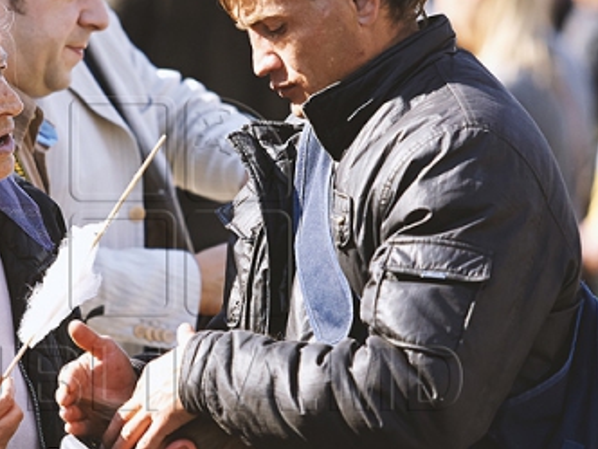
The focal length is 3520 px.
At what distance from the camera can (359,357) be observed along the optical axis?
513cm

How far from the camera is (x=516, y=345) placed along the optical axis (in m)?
5.21

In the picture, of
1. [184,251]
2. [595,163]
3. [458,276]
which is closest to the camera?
[458,276]

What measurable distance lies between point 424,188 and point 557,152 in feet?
22.3

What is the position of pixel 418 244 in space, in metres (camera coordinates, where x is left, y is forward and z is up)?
(-0.17, 5.12, -0.03)

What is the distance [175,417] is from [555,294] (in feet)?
2.17

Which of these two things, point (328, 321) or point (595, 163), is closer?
point (328, 321)

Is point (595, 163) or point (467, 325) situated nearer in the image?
point (467, 325)

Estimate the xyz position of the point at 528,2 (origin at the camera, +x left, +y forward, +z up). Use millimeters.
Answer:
(-816, 12557, 788)

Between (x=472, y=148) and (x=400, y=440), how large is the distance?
1.44 ft

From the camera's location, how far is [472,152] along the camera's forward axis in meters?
5.16

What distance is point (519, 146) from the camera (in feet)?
17.2

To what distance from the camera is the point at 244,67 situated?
10575 millimetres

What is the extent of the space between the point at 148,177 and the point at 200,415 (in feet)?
7.62

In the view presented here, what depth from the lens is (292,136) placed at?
590cm

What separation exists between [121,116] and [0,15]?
1.00 metres

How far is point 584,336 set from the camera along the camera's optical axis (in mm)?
5615

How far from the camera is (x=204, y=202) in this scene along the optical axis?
29.5 feet

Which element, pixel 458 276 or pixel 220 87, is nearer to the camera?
pixel 458 276

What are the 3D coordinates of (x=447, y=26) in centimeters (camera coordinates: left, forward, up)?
(-24, 564, 32)

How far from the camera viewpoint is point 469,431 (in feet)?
17.0

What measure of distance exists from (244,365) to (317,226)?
0.39 m

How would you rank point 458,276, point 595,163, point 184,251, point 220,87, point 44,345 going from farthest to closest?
point 595,163 > point 220,87 > point 184,251 > point 44,345 > point 458,276
